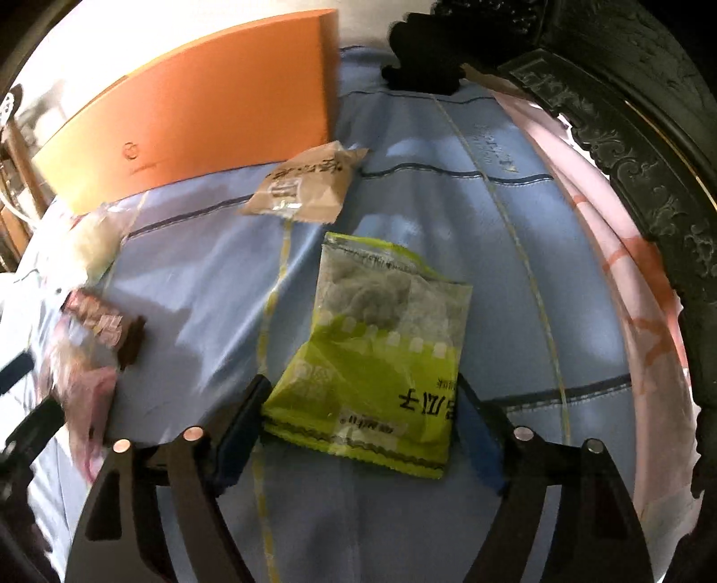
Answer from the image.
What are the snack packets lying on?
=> They are lying on a blue cloth with dark and yellowish stripes.
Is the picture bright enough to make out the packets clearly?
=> Yes, the packets in the middle are well lit and easy to make out.
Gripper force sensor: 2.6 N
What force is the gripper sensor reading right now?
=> 2.6 N
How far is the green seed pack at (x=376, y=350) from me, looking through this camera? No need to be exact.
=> around 10 cm
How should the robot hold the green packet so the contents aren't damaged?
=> Grip it gently, without crushing it.
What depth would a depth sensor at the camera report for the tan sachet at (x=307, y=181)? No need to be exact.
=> around 13 cm
